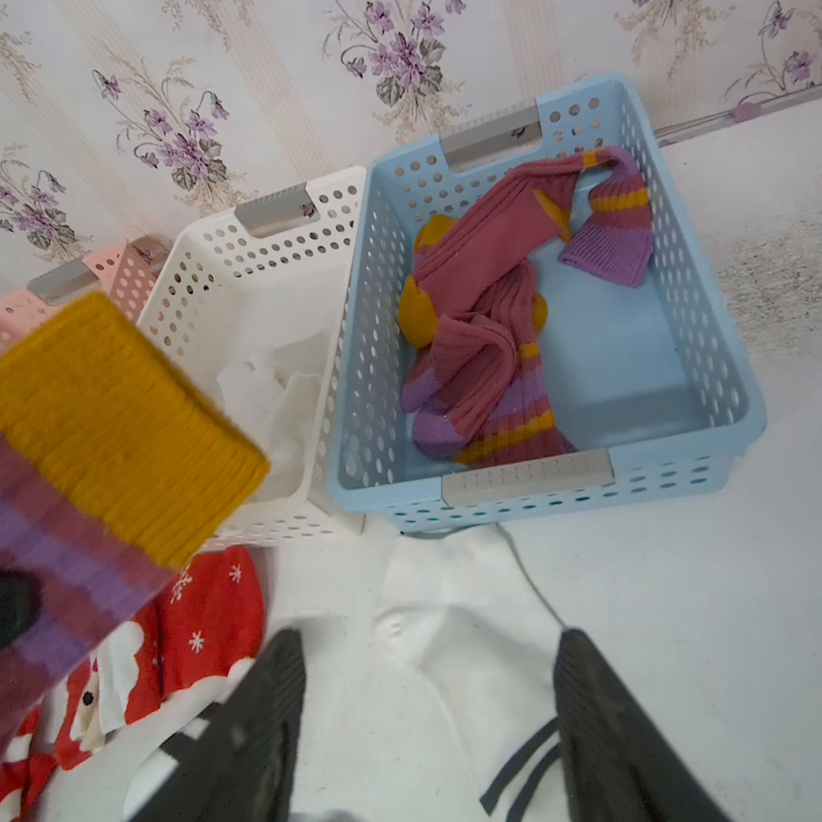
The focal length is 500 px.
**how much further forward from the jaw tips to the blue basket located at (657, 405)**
Approx. 21.0 cm.

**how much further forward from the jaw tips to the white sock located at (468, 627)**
Approx. 13.2 cm.

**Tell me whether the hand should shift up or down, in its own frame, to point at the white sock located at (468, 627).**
Down.

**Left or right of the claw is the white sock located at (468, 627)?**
Right.

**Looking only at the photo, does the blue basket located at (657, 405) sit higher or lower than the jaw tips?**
Higher.

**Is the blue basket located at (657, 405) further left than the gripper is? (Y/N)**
N.

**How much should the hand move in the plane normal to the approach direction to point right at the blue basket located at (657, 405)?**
Right by 14.6 cm, down by 7.1 cm.

